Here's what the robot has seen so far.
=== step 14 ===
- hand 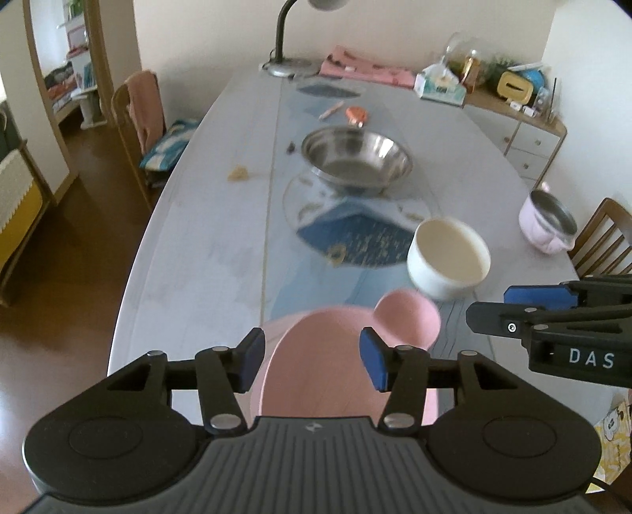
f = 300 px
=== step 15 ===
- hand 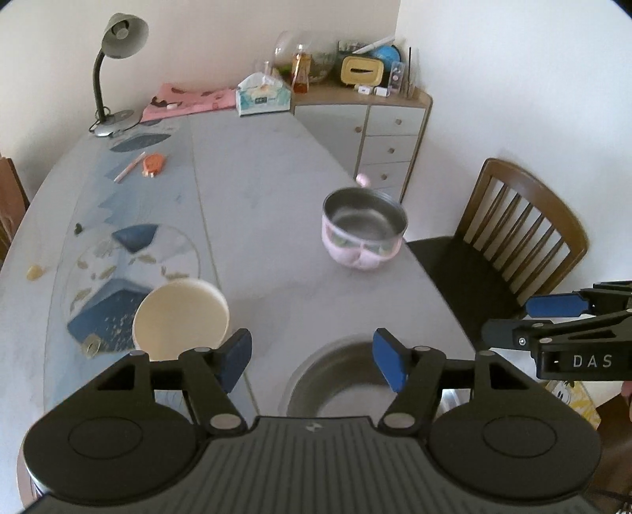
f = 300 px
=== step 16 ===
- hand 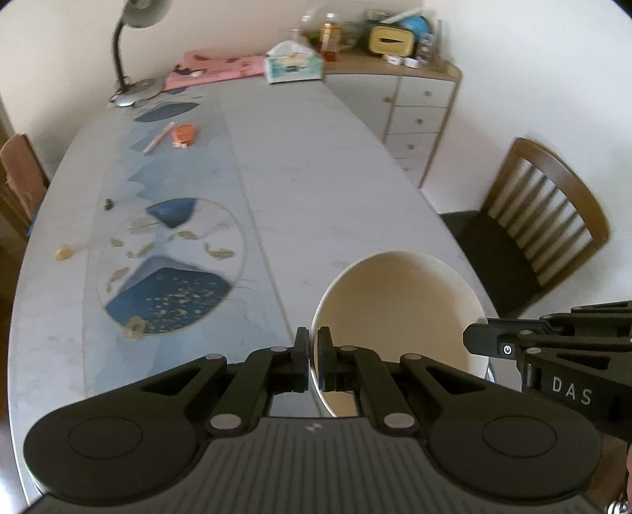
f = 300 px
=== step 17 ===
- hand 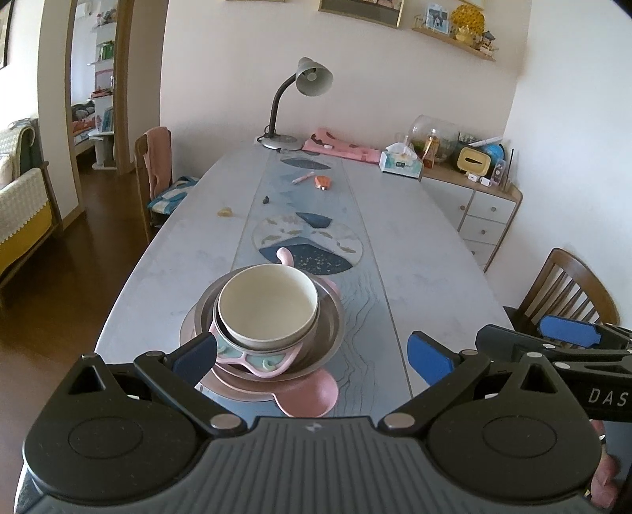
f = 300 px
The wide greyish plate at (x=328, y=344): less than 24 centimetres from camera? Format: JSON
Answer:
{"value": false}
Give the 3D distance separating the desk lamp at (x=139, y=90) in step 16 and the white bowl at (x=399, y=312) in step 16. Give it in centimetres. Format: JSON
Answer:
{"value_cm": 101.6}
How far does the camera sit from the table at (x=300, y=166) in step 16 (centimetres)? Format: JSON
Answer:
{"value_cm": 53.3}
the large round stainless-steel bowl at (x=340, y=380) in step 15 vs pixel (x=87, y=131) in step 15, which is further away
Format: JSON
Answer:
{"value": "pixel (x=87, y=131) in step 15"}
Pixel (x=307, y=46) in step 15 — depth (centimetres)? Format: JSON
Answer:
{"value_cm": 86.3}
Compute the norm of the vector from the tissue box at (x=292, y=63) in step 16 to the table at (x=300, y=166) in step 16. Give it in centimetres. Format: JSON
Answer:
{"value_cm": 44.4}
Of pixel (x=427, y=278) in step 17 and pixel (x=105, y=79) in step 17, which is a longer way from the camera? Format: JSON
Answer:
{"value": "pixel (x=105, y=79) in step 17"}
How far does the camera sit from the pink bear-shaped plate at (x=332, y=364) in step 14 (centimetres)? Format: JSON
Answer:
{"value_cm": 28.6}
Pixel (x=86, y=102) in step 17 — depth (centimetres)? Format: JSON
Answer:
{"value_cm": 265.2}
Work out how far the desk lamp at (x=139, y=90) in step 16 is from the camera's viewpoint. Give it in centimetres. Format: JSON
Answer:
{"value_cm": 72.1}
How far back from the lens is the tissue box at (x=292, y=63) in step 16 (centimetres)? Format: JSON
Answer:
{"value_cm": 72.1}
